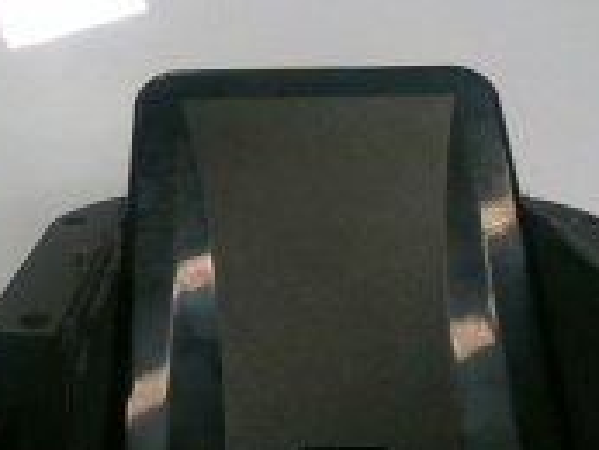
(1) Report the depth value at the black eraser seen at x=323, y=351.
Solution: 0.083 meters
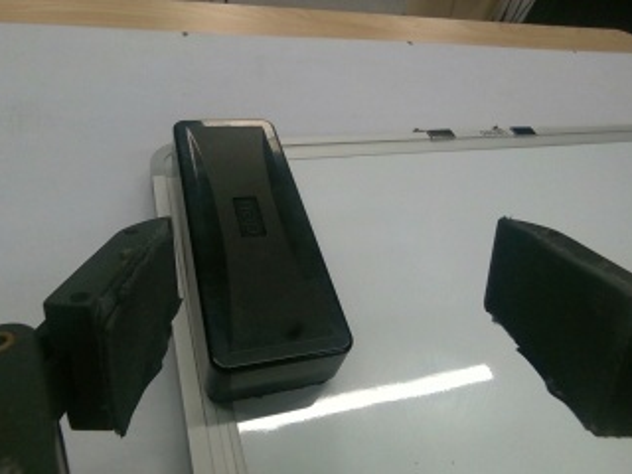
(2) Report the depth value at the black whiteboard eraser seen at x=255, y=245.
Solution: 0.165 meters
